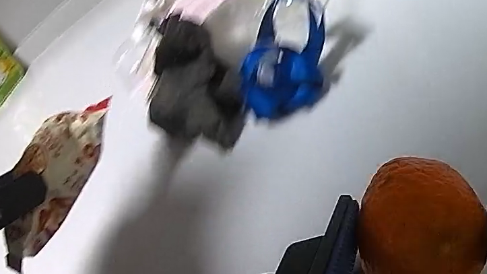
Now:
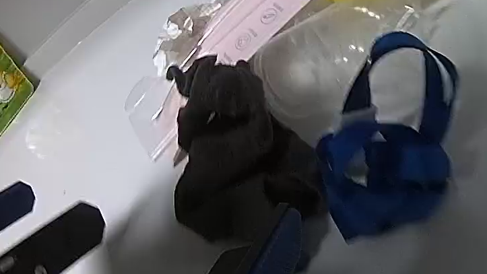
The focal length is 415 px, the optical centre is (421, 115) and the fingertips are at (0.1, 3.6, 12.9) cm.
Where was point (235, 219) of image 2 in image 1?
[188, 117]
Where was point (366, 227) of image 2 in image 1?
[268, 111]
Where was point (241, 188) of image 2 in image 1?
[192, 94]
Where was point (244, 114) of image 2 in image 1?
[197, 48]
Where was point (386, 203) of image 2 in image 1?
[282, 94]
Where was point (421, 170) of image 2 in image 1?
[306, 74]
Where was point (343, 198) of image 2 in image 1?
[254, 92]
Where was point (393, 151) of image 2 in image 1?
[286, 62]
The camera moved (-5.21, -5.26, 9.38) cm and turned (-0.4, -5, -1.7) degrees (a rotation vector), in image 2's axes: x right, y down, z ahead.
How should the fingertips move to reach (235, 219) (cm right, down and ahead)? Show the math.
Same point in image 1: (188, 117)
Lens distortion: too large to triangulate
Estimated depth: about 17.1 cm
Right of the camera: about -8.5 cm
Down from the camera: about 4.7 cm
From the fingertips = (right, down, depth) - fingertips = (-8.5, 4.7, 17.1) - (0.1, 3.6, 12.9) = (-8.6, 1.1, 4.2) cm
Between the fingers? no
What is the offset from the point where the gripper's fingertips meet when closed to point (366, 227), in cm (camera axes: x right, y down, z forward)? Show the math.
Same point in image 1: (268, 111)
Lens distortion: small
Without the rotation = (268, 111) rotated by (0.4, 5, 1.7) degrees = (308, 104)
Disparity in y = 104 - 227 = -123 px
Pixels from centre = 104 - 115 = -11 px
Depth = (focal length * move down - pixels from centre * move ahead) / disparity = (415 * (-5.26) - (-11) * 9.38) / (-123) = (-2182.9 - (-103.18)) / (-123) = -2079.72 / (-123) = 16.9 cm
Right of the camera: about -2.3 cm
Down from the camera: about 4.7 cm
From the fingertips = (right, down, depth) - fingertips = (-2.3, 4.7, 16.9) - (0.1, 3.6, 12.9) = (-2.4, 1.1, 4.0) cm
Between the fingers? no
